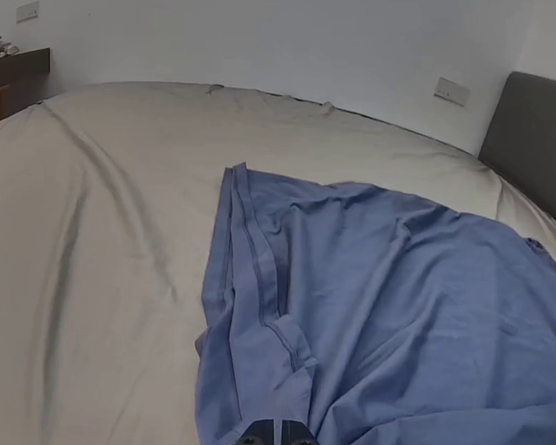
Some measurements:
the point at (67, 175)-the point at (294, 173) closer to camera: the point at (67, 175)
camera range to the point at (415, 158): 0.867m
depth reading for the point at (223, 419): 0.168m
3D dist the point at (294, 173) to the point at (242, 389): 0.419m
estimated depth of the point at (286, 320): 0.240m
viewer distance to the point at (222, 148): 0.610m
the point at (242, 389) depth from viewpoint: 0.188m
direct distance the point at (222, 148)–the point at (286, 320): 0.451m
